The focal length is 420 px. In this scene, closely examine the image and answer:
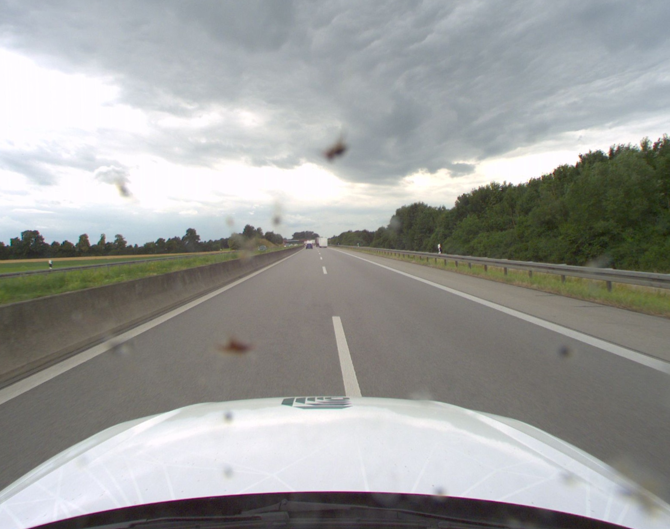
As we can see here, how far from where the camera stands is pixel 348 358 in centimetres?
551

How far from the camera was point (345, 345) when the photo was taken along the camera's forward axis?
20.2 feet

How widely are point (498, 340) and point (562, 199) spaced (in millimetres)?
51173

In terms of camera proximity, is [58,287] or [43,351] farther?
[58,287]

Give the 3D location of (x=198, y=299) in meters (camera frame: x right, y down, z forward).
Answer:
(-3.81, 0.95, 11.30)

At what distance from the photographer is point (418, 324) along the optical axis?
7.68 m

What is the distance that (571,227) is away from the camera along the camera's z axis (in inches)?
1849

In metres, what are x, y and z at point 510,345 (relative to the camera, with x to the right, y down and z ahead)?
(2.48, 1.13, 6.20)

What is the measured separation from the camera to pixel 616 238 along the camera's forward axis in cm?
3981

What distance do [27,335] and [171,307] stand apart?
473cm

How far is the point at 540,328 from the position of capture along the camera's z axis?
7.27m

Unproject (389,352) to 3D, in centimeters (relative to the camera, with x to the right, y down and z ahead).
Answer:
(71, 116, 578)

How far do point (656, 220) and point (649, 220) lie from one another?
5.17 m

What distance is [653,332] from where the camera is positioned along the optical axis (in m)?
6.96

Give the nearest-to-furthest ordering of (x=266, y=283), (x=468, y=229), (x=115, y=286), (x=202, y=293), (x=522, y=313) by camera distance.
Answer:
(x=115, y=286) → (x=522, y=313) → (x=202, y=293) → (x=266, y=283) → (x=468, y=229)

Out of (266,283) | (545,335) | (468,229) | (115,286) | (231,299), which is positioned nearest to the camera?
(545,335)

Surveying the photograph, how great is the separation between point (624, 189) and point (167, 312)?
41063 mm

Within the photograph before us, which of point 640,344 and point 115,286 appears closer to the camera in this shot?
point 640,344

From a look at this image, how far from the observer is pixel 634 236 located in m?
37.5

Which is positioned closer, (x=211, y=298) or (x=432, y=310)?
(x=432, y=310)

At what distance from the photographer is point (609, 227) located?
125 feet

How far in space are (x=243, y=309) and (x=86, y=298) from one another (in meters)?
3.58

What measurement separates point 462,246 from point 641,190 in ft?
130
